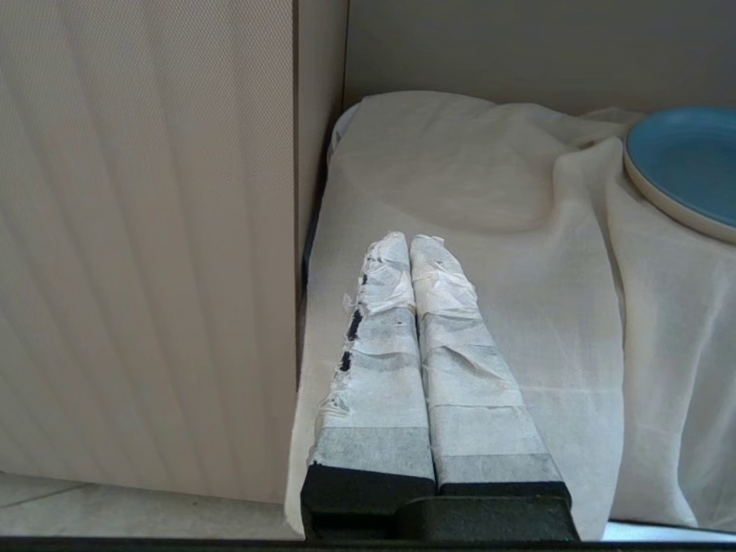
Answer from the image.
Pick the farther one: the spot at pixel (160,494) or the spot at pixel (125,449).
The spot at pixel (160,494)

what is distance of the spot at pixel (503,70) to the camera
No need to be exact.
~61 cm

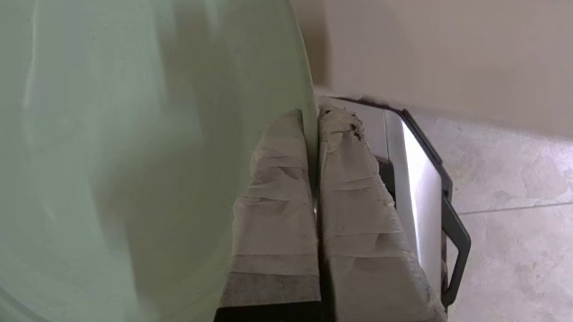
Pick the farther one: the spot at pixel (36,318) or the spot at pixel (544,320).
The spot at pixel (544,320)

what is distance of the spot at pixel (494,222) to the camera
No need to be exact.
~102 cm

